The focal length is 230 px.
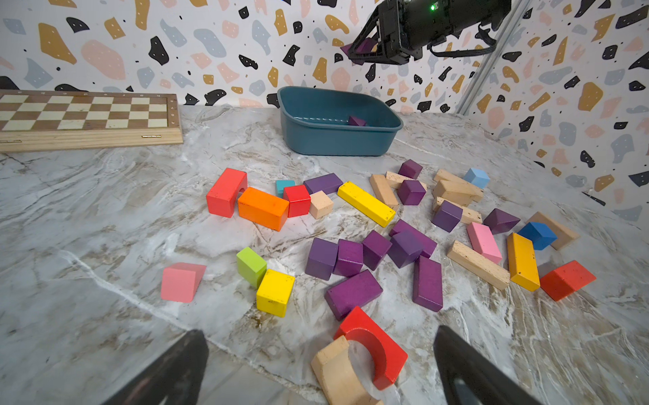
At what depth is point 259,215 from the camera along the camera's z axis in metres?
0.28

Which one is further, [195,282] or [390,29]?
[390,29]

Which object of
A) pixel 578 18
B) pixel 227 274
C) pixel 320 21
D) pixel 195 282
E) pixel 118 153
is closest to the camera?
pixel 195 282

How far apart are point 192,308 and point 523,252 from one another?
1.428 ft

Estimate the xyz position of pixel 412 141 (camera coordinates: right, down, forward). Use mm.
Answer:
(221, -153, 552)

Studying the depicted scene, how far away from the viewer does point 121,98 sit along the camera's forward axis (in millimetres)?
376

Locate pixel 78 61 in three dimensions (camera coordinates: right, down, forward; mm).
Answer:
(-430, -247, 404)

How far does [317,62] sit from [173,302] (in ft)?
1.86

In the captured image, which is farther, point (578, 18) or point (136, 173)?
point (578, 18)

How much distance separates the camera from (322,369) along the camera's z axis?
0.585ft

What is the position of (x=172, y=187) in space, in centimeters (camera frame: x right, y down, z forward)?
(-19.6, -2.7, 30.1)

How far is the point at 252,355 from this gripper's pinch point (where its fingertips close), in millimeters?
132

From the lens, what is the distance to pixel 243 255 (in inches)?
8.69

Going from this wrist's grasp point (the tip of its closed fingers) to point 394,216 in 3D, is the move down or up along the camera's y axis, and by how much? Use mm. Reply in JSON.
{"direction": "up", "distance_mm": 40}

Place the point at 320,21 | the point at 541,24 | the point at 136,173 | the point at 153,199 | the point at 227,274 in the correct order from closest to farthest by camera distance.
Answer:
the point at 227,274
the point at 153,199
the point at 136,173
the point at 320,21
the point at 541,24

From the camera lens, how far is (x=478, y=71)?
76.5 centimetres

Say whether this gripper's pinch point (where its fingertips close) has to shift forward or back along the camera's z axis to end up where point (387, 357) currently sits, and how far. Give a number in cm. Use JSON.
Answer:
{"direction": "forward", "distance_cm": 9.3}

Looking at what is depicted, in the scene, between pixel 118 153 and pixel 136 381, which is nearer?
pixel 136 381

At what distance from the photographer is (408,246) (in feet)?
0.91

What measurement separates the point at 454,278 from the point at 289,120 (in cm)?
32.9

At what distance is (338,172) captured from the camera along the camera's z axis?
0.40 m

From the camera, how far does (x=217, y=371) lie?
18.2cm

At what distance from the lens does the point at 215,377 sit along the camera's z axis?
7.07 inches

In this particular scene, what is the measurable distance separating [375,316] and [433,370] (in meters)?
0.07

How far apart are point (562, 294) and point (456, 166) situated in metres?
0.29

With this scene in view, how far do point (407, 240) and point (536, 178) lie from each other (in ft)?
1.64

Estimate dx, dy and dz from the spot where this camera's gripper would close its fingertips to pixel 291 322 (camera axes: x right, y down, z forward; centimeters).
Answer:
(-2.9, 5.1, 12.4)
